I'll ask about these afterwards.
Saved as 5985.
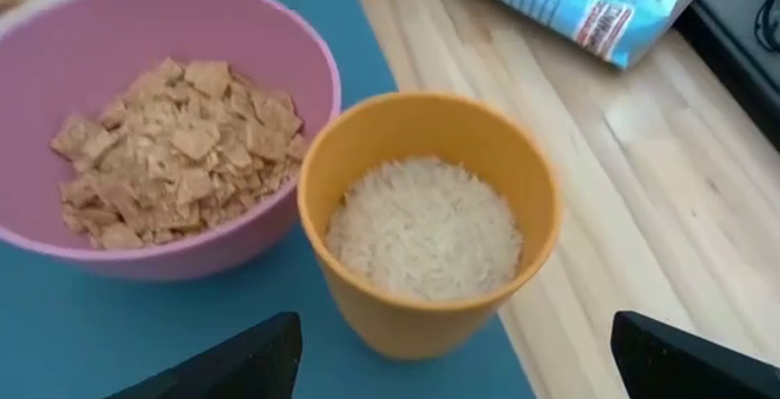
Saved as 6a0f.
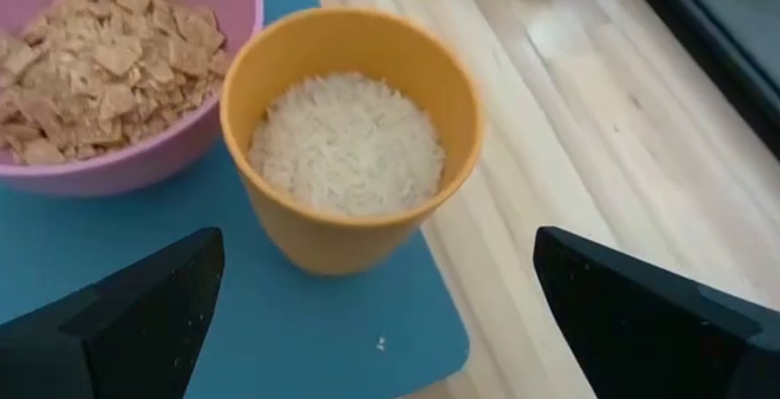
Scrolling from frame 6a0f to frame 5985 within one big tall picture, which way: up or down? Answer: Up
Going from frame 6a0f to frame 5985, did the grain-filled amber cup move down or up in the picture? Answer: Down
